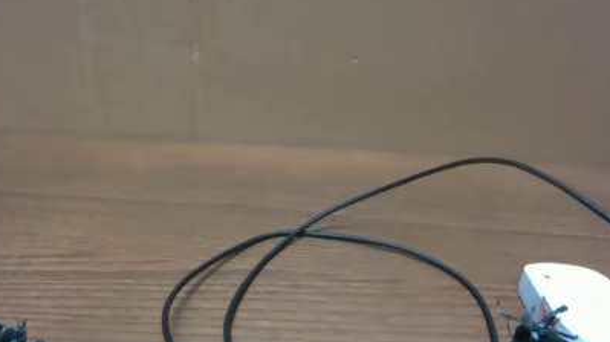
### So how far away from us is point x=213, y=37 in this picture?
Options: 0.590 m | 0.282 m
0.590 m

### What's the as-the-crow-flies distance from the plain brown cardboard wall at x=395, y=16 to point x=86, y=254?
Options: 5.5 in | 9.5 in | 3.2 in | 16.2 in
16.2 in

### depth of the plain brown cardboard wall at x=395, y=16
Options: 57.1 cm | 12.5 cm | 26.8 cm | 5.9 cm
57.1 cm

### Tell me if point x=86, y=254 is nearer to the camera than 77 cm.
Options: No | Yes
Yes

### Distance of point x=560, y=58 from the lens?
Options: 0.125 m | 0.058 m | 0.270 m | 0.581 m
0.581 m

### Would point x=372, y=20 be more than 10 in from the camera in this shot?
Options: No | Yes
Yes

